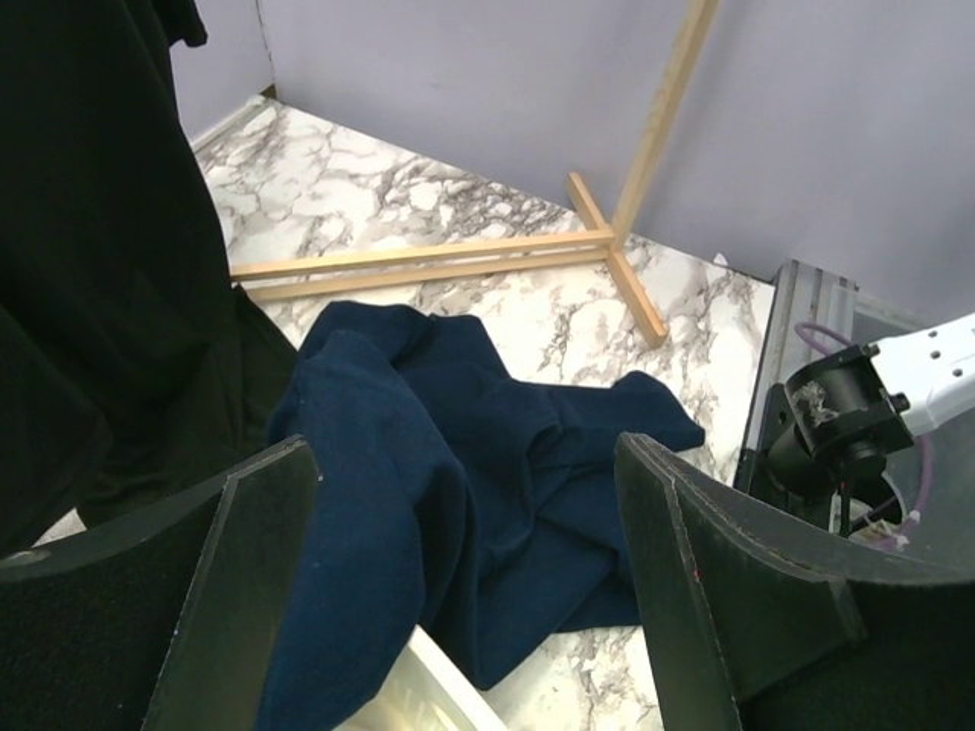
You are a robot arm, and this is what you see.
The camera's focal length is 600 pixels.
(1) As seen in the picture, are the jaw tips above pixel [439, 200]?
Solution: No
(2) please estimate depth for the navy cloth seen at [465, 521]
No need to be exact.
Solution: Approximately 314 millimetres
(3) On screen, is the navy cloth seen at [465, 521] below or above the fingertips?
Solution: Below
